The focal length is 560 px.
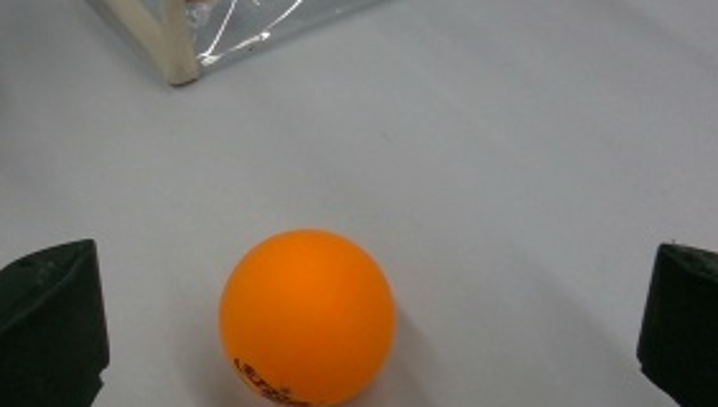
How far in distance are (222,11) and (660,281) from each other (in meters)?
0.20

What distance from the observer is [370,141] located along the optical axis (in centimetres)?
19.1

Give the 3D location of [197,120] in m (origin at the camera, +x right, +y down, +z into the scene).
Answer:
(-0.057, -0.029, 0.193)

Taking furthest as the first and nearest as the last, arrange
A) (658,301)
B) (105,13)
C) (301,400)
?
(105,13), (301,400), (658,301)

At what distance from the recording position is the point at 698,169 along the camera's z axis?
7.52 inches

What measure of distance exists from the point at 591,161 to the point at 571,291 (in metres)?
0.05

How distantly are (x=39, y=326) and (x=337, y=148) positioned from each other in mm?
132

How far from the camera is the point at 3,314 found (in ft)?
0.20

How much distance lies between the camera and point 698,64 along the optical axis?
226 mm

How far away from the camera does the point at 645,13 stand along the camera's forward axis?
247mm

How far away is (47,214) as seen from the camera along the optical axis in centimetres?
16.4

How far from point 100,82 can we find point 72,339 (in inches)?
6.17

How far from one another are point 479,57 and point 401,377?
0.14 metres

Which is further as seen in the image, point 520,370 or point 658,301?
point 520,370

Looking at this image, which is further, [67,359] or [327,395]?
[327,395]

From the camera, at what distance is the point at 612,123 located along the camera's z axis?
203 mm

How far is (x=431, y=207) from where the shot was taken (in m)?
0.17

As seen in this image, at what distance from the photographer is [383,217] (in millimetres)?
171

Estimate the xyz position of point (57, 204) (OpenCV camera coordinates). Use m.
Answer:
(-0.094, 0.000, 0.166)

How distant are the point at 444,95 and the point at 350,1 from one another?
2.69 inches

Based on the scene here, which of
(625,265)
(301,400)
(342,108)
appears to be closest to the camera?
(301,400)

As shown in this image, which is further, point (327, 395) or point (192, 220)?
point (192, 220)

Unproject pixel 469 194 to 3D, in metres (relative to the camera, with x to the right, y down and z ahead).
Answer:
(0.035, -0.003, 0.178)
